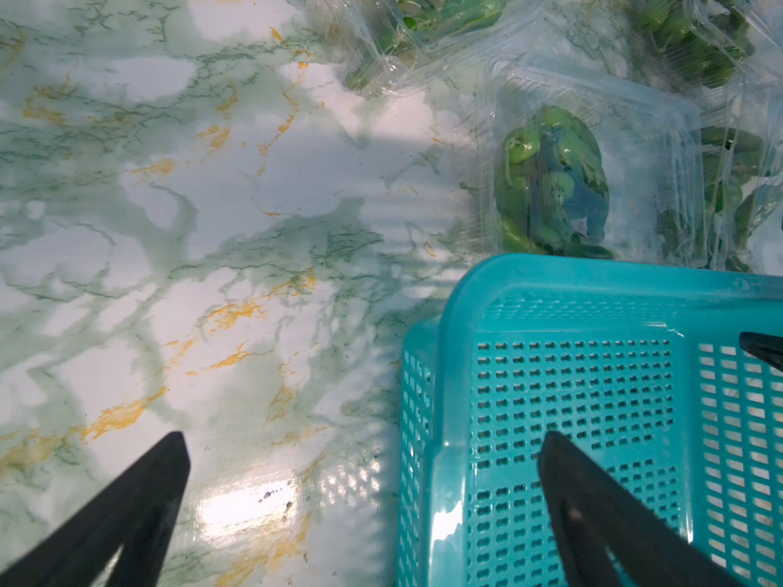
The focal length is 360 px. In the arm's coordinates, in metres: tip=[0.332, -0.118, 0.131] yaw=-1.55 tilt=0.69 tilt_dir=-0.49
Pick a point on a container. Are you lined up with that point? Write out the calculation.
Container: at (587, 150)
Spot straight below the gripper: (276, 366)
Gap right in the picture ≈ 0.211 m
Gap up in the picture ≈ 0.136 m
Picture right, in the arm's axes = (cos(yaw), sin(yaw)) = (cos(-1.55), sin(-1.55)) = (0.021, -1.000)
Picture up, in the arm's axes = (-sin(yaw), cos(yaw)) = (1.000, 0.021)
Move = gap right * picture right + gap up * picture up = 0.211 * (0.021, -1.000) + 0.136 * (1.000, 0.021) = (0.140, -0.208) m
New position = tip + move = (0.332, -0.118) + (0.140, -0.208) = (0.472, -0.326) m
Distance to move = sqrt(0.140^2 + (-0.208)^2) = 0.251 m
Lined up (within 0.02 m)? 0.251 >= 0.02, so no
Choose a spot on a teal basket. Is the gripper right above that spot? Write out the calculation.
Teal basket: at (594, 350)
Spot straight below the gripper: (276, 366)
Gap right in the picture ≈ 0.241 m
Gap up in the picture ≈ -0.003 m
Picture right, in the arm's axes = (cos(yaw), sin(yaw)) = (cos(-1.55), sin(-1.55)) = (0.021, -1.000)
Picture up, in the arm's axes = (-sin(yaw), cos(yaw)) = (1.000, 0.021)
Move = gap right * picture right + gap up * picture up = 0.241 * (0.021, -1.000) + (-0.003) * (1.000, 0.021) = (0.002, -0.241) m
New position = tip + move = (0.332, -0.118) + (0.002, -0.241) = (0.334, -0.359) m
Distance to move = sqrt(0.002^2 + (-0.241)^2) = 0.241 m
Lined up (within 0.02 m)? 0.241 >= 0.02, so no
